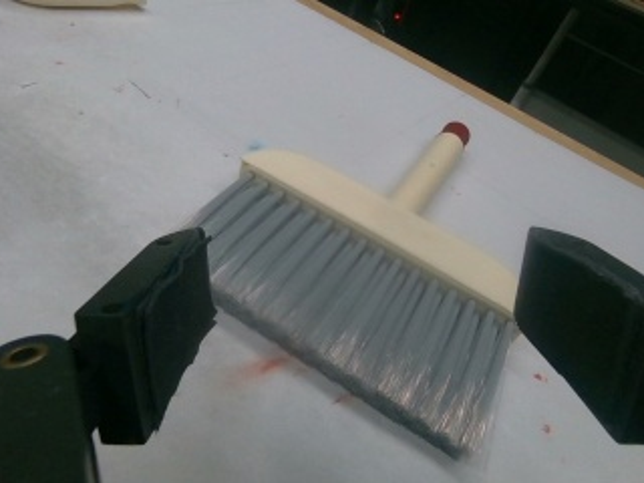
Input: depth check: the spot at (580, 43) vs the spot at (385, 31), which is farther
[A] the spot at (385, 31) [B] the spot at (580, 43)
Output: [A] the spot at (385, 31)
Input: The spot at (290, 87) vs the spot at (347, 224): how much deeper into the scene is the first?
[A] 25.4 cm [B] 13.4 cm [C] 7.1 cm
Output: [B] 13.4 cm
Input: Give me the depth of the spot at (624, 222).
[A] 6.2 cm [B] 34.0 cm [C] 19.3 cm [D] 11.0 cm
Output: [B] 34.0 cm
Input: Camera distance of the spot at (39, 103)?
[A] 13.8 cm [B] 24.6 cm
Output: [B] 24.6 cm
